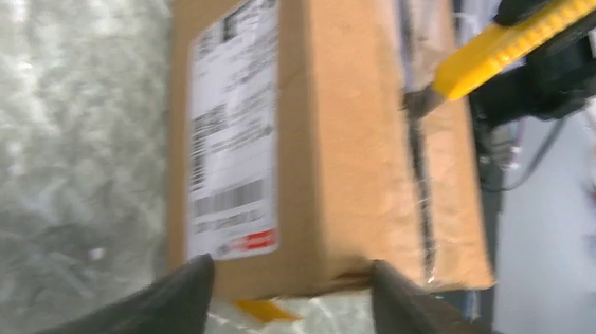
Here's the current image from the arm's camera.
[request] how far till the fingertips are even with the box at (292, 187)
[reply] Around 2.5 cm.
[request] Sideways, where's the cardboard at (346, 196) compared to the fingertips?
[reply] 2.0 cm to the right.
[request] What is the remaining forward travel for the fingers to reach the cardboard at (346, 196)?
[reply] Around 2.2 cm.
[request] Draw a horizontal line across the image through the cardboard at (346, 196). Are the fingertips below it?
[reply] Yes.
